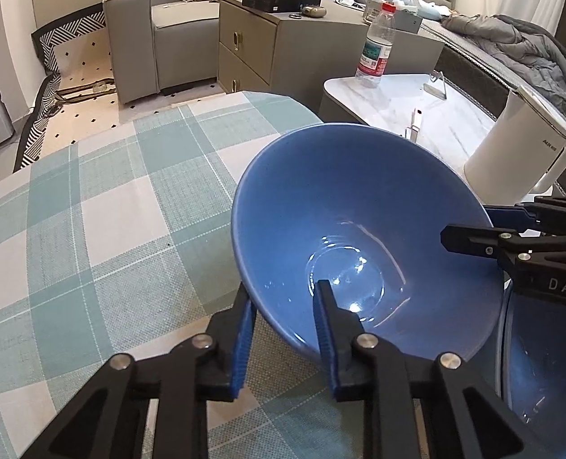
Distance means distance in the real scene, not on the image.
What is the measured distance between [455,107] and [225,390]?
89.8 centimetres

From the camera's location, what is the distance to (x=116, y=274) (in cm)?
18.6

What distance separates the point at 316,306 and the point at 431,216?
0.425ft

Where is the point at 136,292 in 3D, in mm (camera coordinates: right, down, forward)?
(-109, 48, 182)

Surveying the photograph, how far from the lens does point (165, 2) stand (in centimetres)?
104.4

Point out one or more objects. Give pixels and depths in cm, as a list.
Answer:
- glossy blue ceramic bowl (359, 233): 20.8 cm
- teal-checked cloth desk (107, 211): 21.5 cm

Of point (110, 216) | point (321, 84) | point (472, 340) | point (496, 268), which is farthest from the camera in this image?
point (321, 84)

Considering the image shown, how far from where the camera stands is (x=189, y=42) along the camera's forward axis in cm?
88.8

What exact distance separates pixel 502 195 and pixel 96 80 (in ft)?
5.964

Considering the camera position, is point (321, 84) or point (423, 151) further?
point (321, 84)

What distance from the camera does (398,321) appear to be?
0.569ft

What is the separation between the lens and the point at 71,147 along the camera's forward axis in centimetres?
25.0

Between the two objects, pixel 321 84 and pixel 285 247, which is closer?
pixel 285 247

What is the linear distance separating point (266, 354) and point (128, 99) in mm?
1225

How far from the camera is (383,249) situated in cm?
20.6

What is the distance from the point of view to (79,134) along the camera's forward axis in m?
0.881

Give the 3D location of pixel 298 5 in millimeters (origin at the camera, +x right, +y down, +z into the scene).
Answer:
(37, -553, 515)

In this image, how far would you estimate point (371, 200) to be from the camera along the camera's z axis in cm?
20.4
